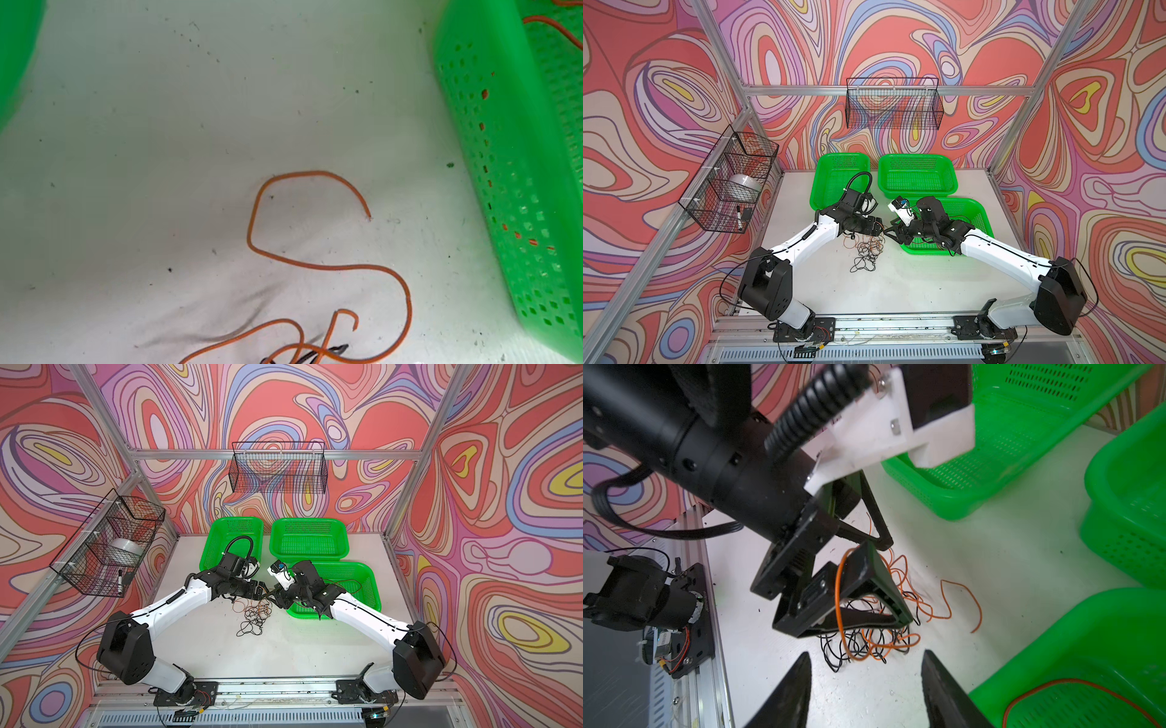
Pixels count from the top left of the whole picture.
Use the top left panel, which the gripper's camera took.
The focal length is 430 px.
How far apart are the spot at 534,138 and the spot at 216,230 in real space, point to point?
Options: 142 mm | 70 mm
142 mm
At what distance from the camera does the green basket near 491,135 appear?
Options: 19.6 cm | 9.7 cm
19.6 cm
